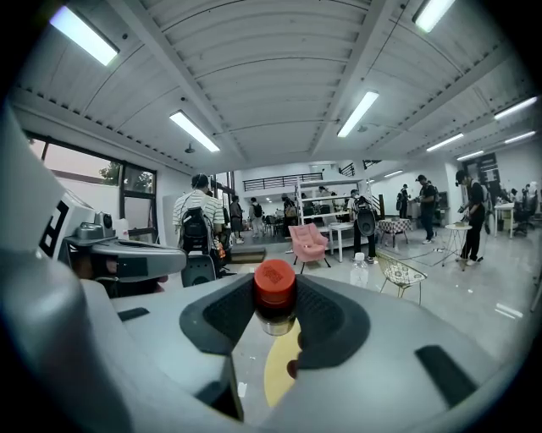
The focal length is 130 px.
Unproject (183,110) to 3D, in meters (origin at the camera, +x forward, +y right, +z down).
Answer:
(1.436, -1.438, -1.617)

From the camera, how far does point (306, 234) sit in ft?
9.084

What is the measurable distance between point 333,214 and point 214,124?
304.6 cm

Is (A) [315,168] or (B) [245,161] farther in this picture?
(A) [315,168]

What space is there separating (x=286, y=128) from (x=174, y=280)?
393.5cm

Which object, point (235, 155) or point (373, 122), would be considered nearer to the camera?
point (373, 122)

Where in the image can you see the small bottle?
(275, 292)

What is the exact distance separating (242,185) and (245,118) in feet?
12.604

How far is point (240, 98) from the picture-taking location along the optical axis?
1481 mm

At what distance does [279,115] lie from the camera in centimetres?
197.5

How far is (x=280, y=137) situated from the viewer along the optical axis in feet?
8.930

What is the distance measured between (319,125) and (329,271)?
2.909 meters

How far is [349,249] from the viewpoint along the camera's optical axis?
9.668ft

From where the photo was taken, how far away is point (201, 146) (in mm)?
2634

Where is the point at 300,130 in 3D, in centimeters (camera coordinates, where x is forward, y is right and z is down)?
(247.3, 55.8, -178.0)

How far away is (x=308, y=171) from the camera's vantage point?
5.491 m

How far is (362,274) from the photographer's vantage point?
351 millimetres

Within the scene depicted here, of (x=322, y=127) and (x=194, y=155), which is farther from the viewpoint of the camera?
(x=194, y=155)
